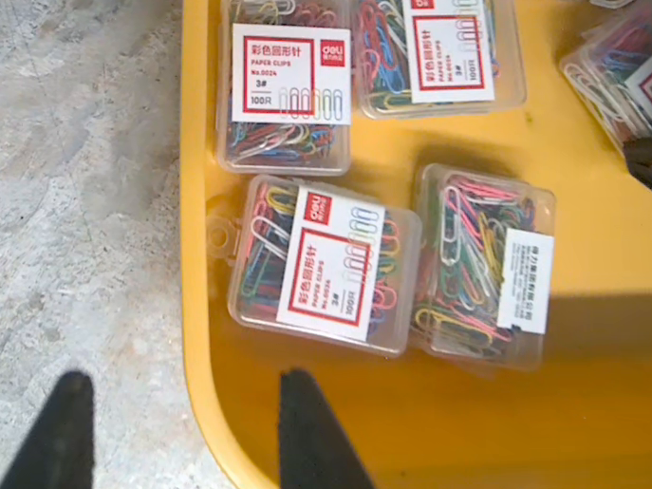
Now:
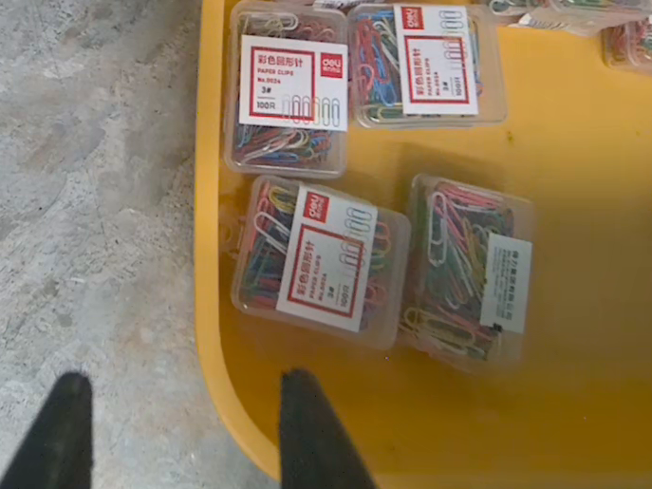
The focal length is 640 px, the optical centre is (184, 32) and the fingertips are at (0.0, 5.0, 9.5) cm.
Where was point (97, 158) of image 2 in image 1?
[81, 160]
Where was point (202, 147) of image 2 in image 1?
[188, 148]
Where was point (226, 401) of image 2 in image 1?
[216, 429]
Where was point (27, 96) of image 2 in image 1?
[4, 97]
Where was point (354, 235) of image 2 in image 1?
[360, 237]
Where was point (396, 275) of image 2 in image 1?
[406, 277]
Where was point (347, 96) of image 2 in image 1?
[351, 85]
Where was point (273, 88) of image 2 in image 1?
[269, 81]
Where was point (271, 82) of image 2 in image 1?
[267, 74]
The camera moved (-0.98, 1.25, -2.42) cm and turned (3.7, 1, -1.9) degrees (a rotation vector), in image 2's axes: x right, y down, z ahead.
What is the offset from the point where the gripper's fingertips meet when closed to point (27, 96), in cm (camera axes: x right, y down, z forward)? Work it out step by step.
Match in image 1: (4, 97)
Lens distortion: small
Corrected for the turn = (4, 97) rotated by (-3.7, -1, 1.9) degrees = (-12, 133)
Disparity in x = -12 - 27 = -39 px
Pixels from centre = -12 - 184 = -196 px
Depth = (focal length × move right - pixels from centre × move ahead) / disparity = (640 × (-0.98) - (-196) × (-2.42)) / (-39) = (-627.2 - 474.32) / (-39) = -1101.52 / (-39) = 28.2 cm
Right of the camera ≈ -6.9 cm
Down from the camera ≈ 2.6 cm
Offset = (right, down, depth) - fingertips = (-6.9, 2.6, 28.2) - (0.0, 5.0, 9.5) = (-6.9, -2.4, 18.7) cm
Between the fingers? no
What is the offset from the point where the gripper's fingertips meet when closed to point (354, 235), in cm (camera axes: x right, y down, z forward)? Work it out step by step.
Match in image 1: (360, 237)
Lens distortion: small
Corrected for the turn = (360, 237) rotated by (-3.7, -1, 1.9) degrees = (344, 288)
Disparity in y = 288 - 235 = 53 px
Pixels from centre = 288 - 32 = 256 px
Depth = (focal length × move down - pixels from centre × move ahead) / disparity = (640 × 1.25 - 256 × (-2.42)) / 53 = (800 - (-619.52)) / 53 = 1419.52 / 53 = 26.8 cm
Right of the camera ≈ 7.1 cm
Down from the camera ≈ 7.9 cm
Offset = (right, down, depth) - fingertips = (7.1, 7.9, 26.8) - (0.0, 5.0, 9.5) = (7.1, 2.9, 17.3) cm
Between the fingers? no
